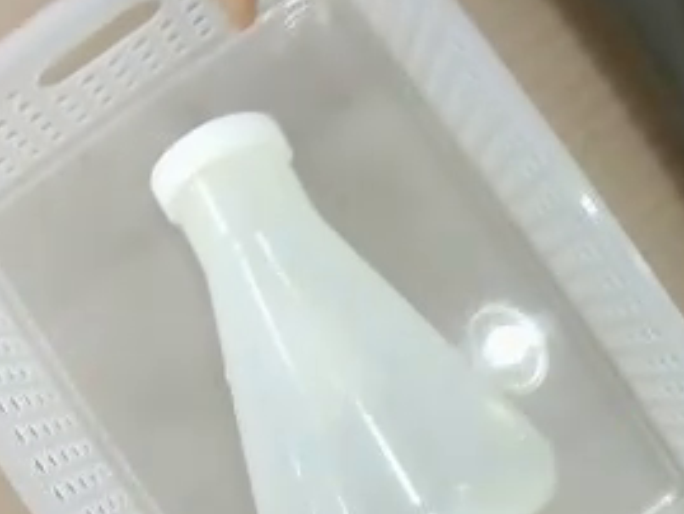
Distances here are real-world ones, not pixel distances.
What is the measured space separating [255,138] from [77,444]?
0.134m

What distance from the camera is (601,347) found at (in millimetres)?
354

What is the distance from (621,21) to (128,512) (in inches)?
11.21

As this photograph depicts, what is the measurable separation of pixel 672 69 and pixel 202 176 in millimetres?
203

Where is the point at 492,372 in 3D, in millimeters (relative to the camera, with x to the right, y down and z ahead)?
(59, 45, 356)

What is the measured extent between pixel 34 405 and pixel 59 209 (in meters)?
0.084

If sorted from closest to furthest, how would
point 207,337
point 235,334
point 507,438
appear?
point 507,438, point 235,334, point 207,337

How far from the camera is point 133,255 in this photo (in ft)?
1.185

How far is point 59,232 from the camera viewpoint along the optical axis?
14.28 inches

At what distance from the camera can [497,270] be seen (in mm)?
361

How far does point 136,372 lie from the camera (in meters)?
0.356

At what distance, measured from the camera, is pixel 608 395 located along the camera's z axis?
35.5 cm

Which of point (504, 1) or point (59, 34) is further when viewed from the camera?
point (504, 1)

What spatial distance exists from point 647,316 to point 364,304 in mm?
92

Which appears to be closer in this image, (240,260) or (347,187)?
(240,260)

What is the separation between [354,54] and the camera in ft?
1.208

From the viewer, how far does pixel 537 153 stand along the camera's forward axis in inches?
11.57

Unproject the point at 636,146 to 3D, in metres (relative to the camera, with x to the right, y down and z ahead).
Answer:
(0.122, -0.047, 0.369)

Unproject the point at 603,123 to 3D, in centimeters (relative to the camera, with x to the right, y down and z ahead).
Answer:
(10.8, -5.6, 37.0)

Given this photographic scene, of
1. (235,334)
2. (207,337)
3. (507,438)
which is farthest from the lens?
(207,337)

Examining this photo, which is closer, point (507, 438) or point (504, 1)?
point (507, 438)

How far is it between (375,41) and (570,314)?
0.135 metres

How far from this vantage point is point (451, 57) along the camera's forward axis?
0.309 m
